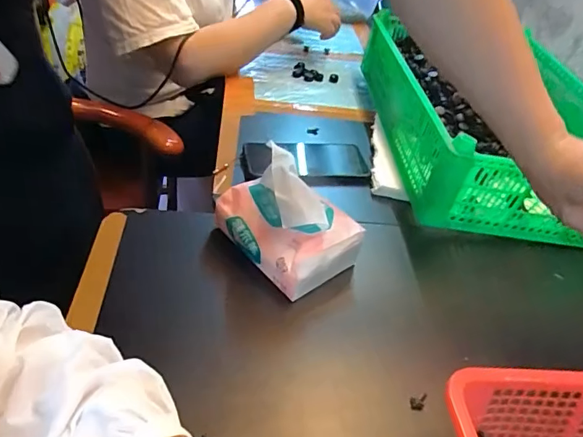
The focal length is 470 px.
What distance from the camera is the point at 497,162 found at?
20.37 inches

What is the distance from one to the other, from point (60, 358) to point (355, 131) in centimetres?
54.5

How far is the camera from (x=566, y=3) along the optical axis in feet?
2.904

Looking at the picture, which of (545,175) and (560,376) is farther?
(545,175)

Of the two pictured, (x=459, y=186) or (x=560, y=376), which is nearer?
(x=560, y=376)

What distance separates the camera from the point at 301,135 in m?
0.710

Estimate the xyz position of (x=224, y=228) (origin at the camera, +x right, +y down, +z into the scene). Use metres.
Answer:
(-0.074, 0.011, 0.504)

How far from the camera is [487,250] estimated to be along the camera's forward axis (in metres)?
0.594

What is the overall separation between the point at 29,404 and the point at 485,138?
649 mm

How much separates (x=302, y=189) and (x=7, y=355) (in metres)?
0.277

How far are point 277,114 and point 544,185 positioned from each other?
430 millimetres

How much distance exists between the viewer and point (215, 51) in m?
0.804

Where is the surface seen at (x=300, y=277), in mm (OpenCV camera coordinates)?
(7, 57, 449)

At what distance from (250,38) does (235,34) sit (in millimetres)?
33

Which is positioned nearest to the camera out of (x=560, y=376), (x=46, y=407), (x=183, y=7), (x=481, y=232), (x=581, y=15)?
(x=46, y=407)

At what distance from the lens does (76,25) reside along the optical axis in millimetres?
1664

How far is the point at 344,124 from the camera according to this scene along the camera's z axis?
747mm

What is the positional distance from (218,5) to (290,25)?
5.26 inches

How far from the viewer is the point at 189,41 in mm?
758

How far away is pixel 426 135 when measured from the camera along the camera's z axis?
60.4cm

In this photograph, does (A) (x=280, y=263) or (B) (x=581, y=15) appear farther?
(B) (x=581, y=15)

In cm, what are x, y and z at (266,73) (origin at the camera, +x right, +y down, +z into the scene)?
(-4.8, -26.9, 86.5)

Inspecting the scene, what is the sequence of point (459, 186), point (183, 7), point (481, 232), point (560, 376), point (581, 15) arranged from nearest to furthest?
point (560, 376) → point (459, 186) → point (481, 232) → point (183, 7) → point (581, 15)
